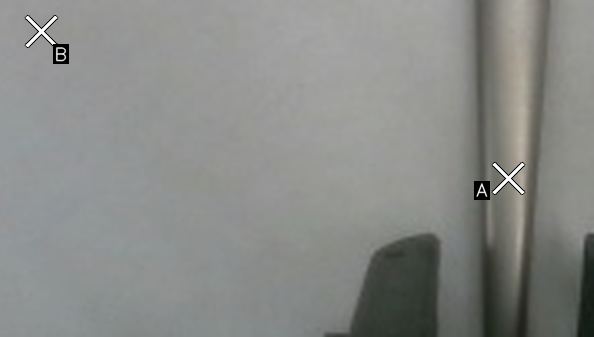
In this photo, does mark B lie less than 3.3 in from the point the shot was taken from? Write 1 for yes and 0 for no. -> 0
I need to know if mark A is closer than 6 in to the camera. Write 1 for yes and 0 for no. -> 1
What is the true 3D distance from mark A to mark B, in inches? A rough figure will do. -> I'd say 3 in.
